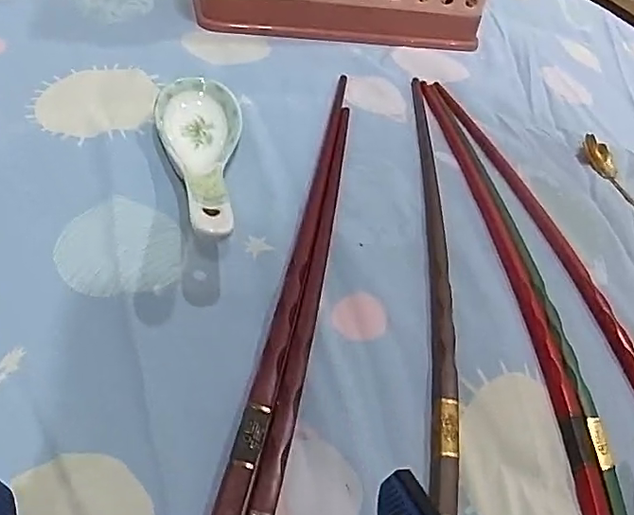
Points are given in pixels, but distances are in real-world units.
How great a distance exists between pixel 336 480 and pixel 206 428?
1.57 inches

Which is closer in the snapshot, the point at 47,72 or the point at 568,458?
the point at 568,458

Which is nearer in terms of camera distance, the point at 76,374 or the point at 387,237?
the point at 76,374

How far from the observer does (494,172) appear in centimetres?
27.6

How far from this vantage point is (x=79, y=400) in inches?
6.04

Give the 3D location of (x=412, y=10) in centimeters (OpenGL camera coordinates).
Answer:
(6.5, 15.3, -33.9)

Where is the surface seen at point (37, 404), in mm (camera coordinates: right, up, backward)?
(-79, -42, -149)

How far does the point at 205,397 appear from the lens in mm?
165

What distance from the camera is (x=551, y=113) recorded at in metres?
0.334

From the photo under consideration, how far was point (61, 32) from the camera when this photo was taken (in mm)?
293

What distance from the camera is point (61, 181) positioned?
0.213 metres

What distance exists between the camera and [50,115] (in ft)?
0.786

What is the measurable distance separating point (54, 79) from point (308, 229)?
15.5cm

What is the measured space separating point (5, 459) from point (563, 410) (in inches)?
7.13

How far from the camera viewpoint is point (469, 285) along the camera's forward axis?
0.219 m

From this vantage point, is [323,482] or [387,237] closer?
[323,482]

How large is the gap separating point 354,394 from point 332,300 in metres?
0.036

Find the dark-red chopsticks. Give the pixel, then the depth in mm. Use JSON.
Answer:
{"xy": [291, 313], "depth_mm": 188}
